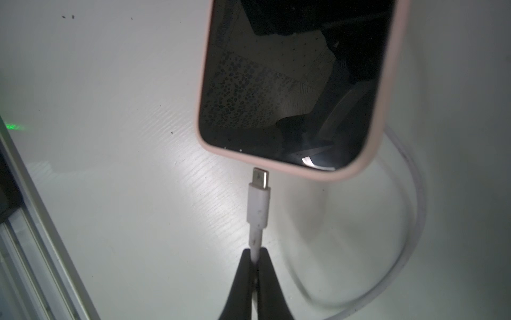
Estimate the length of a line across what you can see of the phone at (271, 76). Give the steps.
True size ~ 8.0 cm
Edges: (204, 67), (390, 93)
Size in the image = sqrt((390 - 204)**2 + (93 - 67)**2) = 188 px
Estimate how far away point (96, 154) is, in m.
0.174
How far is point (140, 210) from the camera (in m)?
0.167
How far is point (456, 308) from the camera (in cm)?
12.3
